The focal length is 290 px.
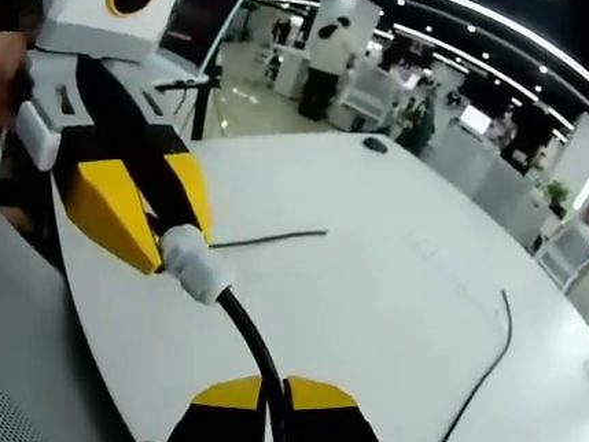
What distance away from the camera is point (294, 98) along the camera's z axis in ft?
12.993

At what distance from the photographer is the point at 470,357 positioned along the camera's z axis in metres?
0.375

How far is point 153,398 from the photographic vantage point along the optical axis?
209 mm

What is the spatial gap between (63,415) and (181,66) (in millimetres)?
664

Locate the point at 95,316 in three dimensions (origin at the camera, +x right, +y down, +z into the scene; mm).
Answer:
(-212, 101, 247)

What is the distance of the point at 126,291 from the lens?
0.287 meters

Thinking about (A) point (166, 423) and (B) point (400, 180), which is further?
(B) point (400, 180)

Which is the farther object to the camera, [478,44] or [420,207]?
[478,44]

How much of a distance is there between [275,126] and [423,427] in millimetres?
3097

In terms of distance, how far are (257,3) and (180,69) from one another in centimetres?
566.6

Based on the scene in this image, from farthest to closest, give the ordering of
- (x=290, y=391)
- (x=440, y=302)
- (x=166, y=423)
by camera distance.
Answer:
(x=440, y=302) > (x=166, y=423) > (x=290, y=391)

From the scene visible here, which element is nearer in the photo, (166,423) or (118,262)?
(166,423)

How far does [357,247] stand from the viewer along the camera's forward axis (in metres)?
0.496

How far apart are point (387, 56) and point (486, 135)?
1.499 metres

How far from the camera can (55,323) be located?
21.0cm

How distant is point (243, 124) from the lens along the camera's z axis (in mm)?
2863

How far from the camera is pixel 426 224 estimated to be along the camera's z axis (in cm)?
67.0

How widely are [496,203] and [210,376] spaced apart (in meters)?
1.165

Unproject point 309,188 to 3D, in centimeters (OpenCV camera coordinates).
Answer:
(3.2, -6.7, 60.1)

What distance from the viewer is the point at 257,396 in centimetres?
8.1

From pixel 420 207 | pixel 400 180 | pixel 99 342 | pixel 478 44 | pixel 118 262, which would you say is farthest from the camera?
pixel 478 44

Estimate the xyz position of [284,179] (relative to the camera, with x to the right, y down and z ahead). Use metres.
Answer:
(-0.019, -0.087, 0.601)

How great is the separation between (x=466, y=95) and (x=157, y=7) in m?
3.783
